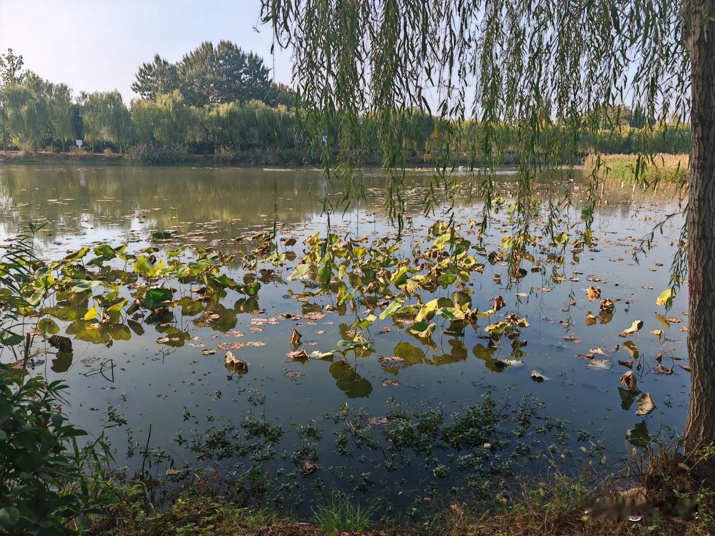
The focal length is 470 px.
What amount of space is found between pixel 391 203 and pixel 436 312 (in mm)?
1887

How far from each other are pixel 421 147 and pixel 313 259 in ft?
10.8

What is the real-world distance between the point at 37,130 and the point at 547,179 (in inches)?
1347

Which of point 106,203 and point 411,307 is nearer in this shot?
point 411,307

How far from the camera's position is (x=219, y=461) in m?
2.19

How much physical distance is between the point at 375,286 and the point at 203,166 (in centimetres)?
2511

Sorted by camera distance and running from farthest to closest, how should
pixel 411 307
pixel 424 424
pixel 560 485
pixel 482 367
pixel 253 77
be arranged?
pixel 253 77 > pixel 411 307 > pixel 482 367 > pixel 424 424 > pixel 560 485

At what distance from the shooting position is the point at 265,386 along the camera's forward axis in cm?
287

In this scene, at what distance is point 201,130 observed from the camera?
3031cm

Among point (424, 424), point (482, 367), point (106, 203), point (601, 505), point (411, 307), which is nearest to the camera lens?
point (601, 505)

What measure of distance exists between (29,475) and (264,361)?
216 cm

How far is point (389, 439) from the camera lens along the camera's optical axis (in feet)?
7.76

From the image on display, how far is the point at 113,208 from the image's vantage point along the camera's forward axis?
10219mm

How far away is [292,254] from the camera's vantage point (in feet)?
19.9

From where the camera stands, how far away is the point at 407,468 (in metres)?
2.17

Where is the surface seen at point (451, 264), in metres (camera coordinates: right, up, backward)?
(0.94, 0.03, -4.70)

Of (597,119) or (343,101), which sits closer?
(343,101)

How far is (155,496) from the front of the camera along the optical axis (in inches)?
76.4

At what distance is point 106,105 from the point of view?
98.3ft

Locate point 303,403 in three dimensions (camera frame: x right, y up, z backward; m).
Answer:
(-0.31, -0.77, -2.70)

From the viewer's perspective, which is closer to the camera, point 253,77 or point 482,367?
point 482,367

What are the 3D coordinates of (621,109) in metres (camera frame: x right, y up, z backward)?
(1.26, 0.76, -2.26)

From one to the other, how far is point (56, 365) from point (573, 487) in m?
3.13
